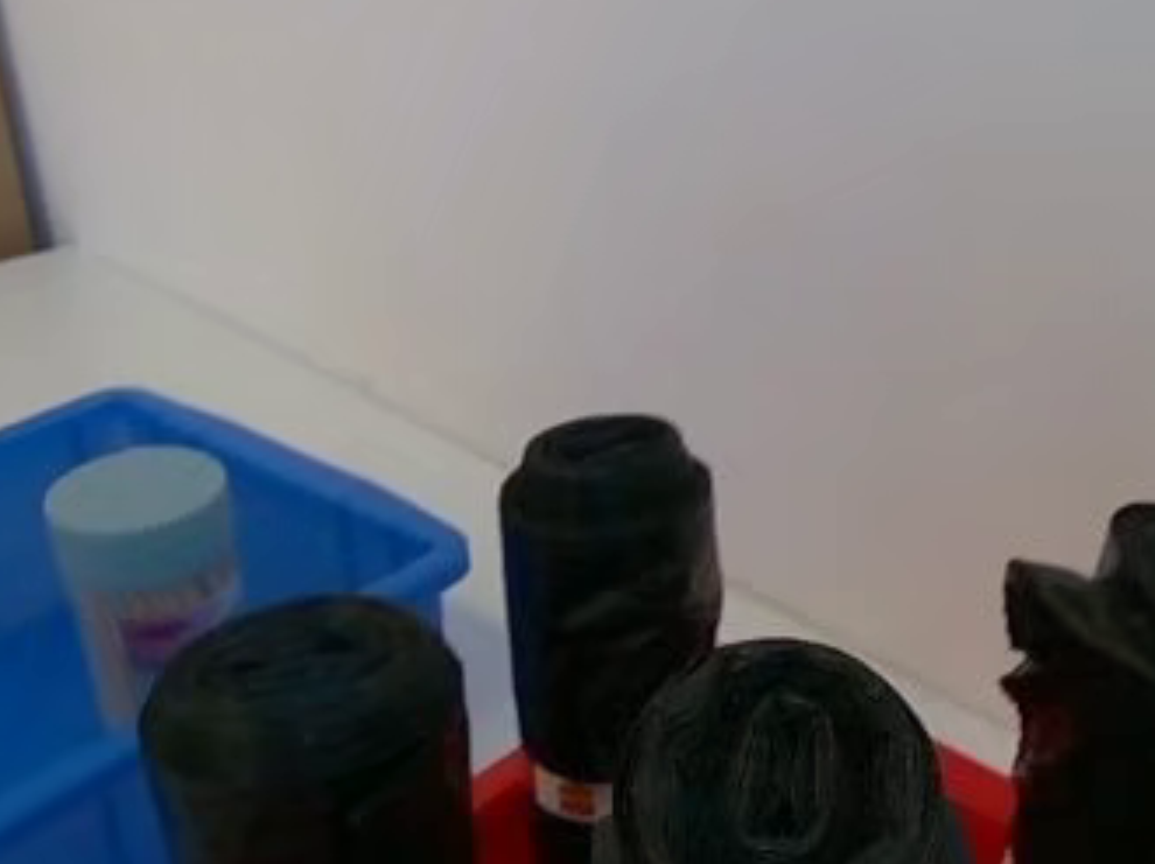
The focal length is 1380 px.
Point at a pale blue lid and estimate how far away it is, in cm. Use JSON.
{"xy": [141, 512], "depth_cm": 38.5}
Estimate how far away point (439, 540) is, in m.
0.402
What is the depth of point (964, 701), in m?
0.450
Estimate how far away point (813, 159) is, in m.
0.410
